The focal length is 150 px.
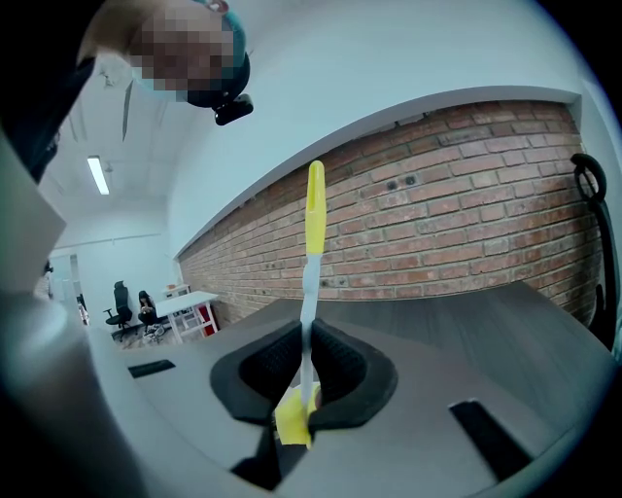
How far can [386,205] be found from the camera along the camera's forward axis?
507mm

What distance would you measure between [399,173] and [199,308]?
2.084 m

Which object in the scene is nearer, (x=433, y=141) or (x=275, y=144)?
(x=433, y=141)

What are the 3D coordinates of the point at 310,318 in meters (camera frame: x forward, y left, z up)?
(0.102, 0.002, -0.054)

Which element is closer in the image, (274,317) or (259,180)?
(274,317)

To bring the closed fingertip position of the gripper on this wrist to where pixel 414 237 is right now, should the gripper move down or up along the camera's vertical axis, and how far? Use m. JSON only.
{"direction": "up", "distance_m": 0.083}

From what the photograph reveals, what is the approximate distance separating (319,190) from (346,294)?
23.44 inches

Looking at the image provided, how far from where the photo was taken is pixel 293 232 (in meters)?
0.759

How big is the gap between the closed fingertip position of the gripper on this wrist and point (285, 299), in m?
0.772

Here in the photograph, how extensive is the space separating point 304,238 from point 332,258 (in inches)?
6.83

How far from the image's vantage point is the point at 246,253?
1.020 meters

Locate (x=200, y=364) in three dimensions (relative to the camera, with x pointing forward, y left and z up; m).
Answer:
(0.316, 0.348, -0.368)

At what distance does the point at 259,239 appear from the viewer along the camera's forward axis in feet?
2.992

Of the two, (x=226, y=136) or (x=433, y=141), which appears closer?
(x=433, y=141)

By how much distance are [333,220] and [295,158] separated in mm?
311

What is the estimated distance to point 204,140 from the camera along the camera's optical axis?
104.7 cm

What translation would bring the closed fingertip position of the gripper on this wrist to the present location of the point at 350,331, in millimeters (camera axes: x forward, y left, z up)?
(306, -124, -211)

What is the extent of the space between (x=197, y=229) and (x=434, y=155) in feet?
5.904

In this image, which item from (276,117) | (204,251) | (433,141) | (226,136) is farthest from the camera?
(204,251)

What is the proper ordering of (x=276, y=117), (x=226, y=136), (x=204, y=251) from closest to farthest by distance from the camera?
(x=276, y=117) < (x=226, y=136) < (x=204, y=251)

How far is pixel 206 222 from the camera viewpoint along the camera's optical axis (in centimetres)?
109.0

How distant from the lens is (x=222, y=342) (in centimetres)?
43.9

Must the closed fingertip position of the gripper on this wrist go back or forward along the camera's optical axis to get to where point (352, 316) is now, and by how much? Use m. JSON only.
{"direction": "forward", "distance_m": 0.389}

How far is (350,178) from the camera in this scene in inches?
22.25

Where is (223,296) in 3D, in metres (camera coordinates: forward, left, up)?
(1.388, 0.957, -0.535)

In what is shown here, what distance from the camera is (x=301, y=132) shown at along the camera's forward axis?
1.649 ft

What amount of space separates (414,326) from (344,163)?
0.638m
